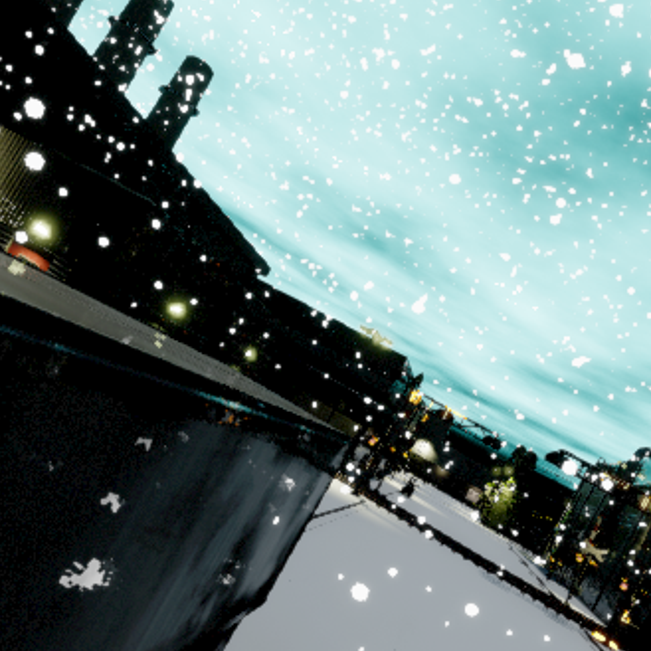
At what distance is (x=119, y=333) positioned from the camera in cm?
378

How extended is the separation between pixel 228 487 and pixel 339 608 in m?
12.1

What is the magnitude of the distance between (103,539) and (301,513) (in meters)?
5.41

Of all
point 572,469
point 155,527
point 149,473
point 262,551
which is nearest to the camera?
point 149,473

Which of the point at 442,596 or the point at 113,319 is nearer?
the point at 113,319

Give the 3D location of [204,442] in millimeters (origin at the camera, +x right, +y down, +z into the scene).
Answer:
(-809, 797, 4213)

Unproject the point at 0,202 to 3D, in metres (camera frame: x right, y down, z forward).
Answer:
(-9.18, -3.40, 18.23)

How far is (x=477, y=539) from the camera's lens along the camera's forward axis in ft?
218

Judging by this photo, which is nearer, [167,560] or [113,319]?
[167,560]

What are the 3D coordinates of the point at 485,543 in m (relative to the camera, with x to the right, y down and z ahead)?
(17.38, 23.80, 67.22)

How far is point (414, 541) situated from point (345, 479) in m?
9.44

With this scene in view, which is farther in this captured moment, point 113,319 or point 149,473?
point 113,319

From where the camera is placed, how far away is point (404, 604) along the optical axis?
1983 cm

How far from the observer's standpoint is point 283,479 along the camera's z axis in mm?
6768

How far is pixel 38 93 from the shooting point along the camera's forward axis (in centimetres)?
2271

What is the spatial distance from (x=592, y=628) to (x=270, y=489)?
1653 inches

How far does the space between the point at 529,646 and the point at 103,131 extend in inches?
1051

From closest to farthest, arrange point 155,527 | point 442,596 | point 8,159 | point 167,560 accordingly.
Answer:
point 155,527, point 167,560, point 8,159, point 442,596

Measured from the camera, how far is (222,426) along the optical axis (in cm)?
437

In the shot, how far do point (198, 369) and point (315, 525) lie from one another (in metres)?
20.8

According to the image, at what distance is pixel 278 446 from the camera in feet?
19.4

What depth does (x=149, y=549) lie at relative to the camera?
4.22 metres

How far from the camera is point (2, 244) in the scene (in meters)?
17.9
